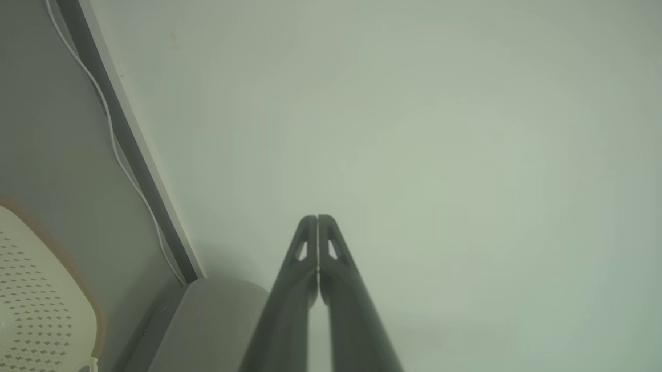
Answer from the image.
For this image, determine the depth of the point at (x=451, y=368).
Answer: That's 110.0 cm.
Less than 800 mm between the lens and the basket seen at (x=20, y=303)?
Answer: yes
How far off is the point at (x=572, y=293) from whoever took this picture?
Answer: Estimated at 85.9 cm.
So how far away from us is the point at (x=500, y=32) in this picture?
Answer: The point at (x=500, y=32) sits about 52.9 cm away.
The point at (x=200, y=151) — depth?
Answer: It's 66.8 cm away.
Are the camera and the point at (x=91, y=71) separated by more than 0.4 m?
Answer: yes
